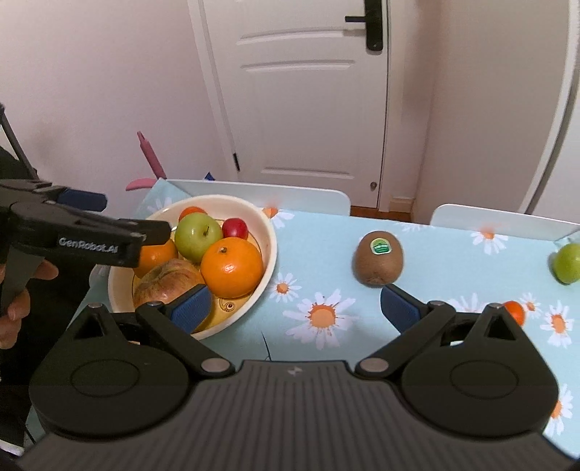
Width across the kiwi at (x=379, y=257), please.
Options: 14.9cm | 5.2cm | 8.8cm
5.2cm
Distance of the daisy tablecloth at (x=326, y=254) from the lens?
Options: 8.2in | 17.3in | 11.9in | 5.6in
11.9in
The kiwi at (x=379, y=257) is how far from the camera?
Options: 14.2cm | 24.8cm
24.8cm
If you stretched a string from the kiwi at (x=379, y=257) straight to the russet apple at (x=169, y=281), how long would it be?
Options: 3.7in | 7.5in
7.5in
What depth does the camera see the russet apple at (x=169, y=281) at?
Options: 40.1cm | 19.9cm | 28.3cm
19.9cm
